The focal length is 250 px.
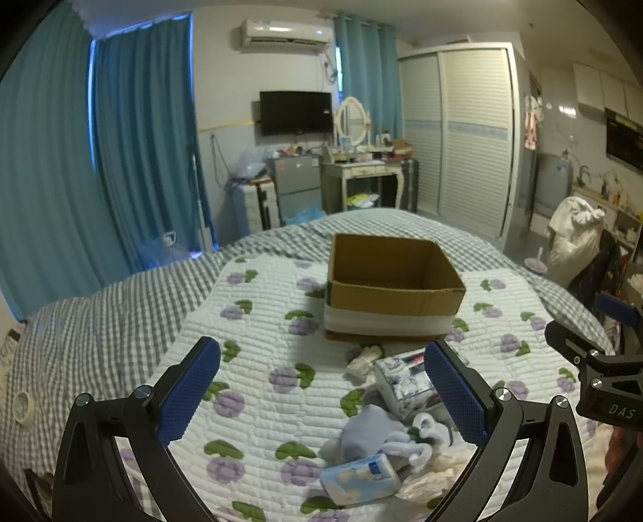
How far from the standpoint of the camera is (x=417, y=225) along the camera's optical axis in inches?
29.42

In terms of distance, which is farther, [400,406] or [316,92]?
[316,92]

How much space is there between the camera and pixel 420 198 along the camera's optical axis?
2677 mm

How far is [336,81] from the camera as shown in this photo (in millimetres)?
1995

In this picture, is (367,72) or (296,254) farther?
(367,72)

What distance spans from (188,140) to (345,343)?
7.057 feet

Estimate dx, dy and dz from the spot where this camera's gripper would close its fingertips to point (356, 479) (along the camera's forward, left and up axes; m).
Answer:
(0.045, -0.037, -0.169)

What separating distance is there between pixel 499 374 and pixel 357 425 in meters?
0.25

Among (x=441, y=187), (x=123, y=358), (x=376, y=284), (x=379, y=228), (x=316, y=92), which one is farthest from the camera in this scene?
(x=441, y=187)

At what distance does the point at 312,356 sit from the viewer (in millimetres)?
372

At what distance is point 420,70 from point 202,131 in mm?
2362

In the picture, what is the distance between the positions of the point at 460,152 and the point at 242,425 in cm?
268.2

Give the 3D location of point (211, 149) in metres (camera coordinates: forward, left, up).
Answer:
(1.800, 0.915, 1.024)

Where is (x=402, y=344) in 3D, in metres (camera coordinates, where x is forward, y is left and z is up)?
(0.383, -0.140, -0.123)

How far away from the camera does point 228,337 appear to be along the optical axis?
0.39m

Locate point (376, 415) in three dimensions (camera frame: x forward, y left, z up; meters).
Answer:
(0.240, -0.066, -0.164)

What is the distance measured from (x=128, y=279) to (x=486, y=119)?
2.71m

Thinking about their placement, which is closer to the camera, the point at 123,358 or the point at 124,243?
the point at 123,358

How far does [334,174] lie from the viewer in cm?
212.7

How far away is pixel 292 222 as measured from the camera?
1786mm

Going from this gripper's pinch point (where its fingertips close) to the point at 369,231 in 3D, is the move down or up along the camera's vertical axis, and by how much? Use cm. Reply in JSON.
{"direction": "up", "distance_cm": 15.2}

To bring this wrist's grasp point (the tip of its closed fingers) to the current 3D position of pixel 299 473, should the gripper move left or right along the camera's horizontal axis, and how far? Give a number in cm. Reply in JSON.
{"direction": "left", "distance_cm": 2.3}

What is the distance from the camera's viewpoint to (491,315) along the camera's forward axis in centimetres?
40.1

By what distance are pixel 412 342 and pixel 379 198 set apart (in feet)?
8.28

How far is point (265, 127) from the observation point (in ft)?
6.18

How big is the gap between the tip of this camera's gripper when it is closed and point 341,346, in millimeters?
272

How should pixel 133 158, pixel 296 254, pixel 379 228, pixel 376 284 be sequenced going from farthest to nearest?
1. pixel 133 158
2. pixel 379 228
3. pixel 296 254
4. pixel 376 284
